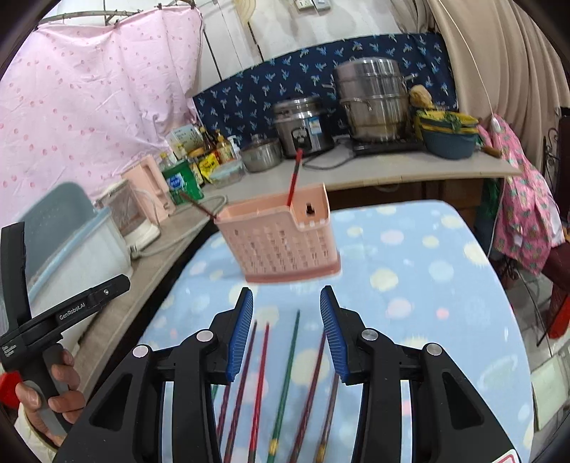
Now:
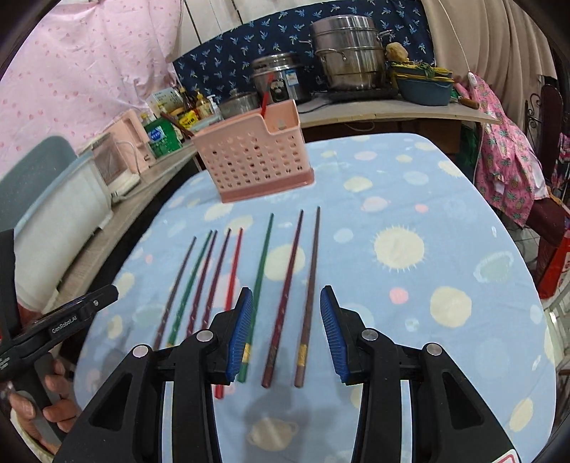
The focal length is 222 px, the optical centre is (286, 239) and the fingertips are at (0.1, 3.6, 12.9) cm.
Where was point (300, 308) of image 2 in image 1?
[322, 415]
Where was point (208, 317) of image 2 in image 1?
[237, 412]
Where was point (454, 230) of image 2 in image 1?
[469, 338]
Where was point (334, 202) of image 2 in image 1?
[360, 302]
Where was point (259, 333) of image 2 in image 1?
[286, 432]
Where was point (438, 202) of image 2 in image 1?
[459, 303]
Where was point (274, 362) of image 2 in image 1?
[297, 458]
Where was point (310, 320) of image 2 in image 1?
[329, 425]
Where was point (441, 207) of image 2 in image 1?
[461, 309]
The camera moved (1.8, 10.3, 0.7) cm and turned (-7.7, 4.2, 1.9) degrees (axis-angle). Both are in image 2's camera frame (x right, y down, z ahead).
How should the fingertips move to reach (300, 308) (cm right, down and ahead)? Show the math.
Match in image 1: (322, 415)
Lens distortion: too large to triangulate
Depth by eye ≈ 21.4 cm
Right of the camera ≈ 1.4 cm
Down from the camera ≈ 6.9 cm
Offset = (right, down, depth) - fingertips = (1.4, 6.9, 21.4) - (0.1, 3.6, 12.9) = (1.3, 3.3, 8.5) cm
Between the fingers? no
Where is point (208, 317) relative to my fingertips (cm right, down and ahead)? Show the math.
Match in image 1: (237, 412)
Lens distortion: too large to triangulate
Depth by eye ≈ 23.4 cm
Right of the camera ≈ -9.1 cm
Down from the camera ≈ 9.0 cm
Offset = (right, down, depth) - fingertips = (-9.1, 9.0, 23.4) - (0.1, 3.6, 12.9) = (-9.2, 5.4, 10.5) cm
Between the fingers? no
